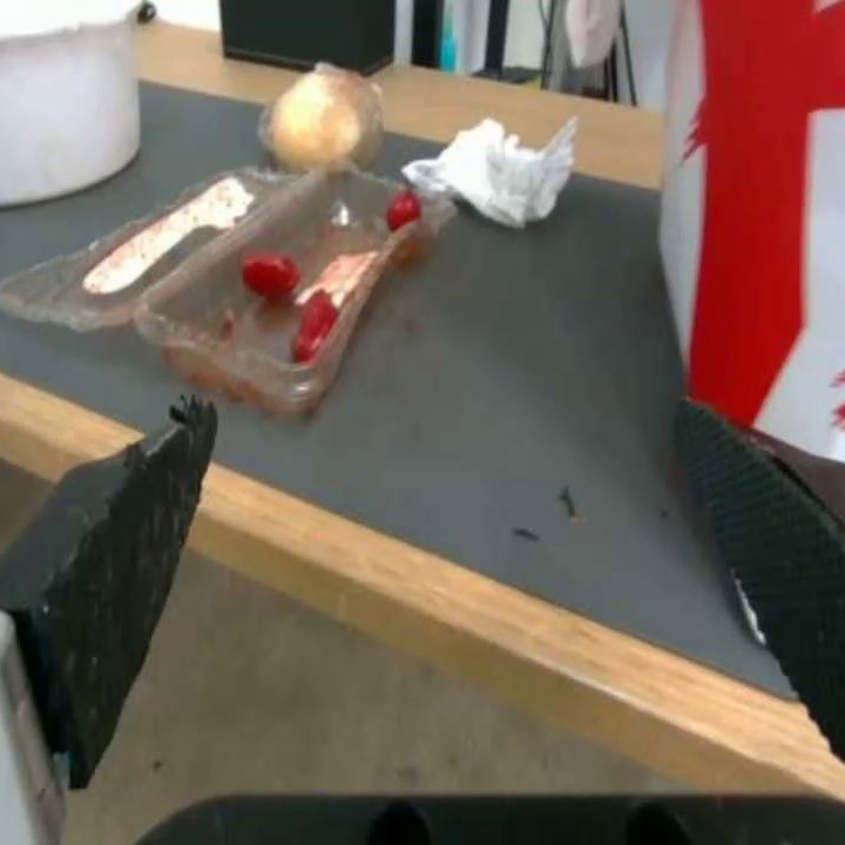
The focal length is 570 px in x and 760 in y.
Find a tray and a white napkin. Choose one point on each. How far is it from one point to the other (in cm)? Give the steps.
Tray: at (218, 350), depth ≈ 26.8 cm
White napkin: at (512, 183), depth ≈ 44.9 cm
Gap in the image plane ≈ 20.8 cm
Depth gap = 44.9 - 26.8 = 18.1 cm
Distance = √(gap in the image plane² + depth gap²) = √(20.8² + 18.1²) = 27.6 cm
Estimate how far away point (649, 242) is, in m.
0.441
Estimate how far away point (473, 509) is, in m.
0.253
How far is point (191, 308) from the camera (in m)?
0.306
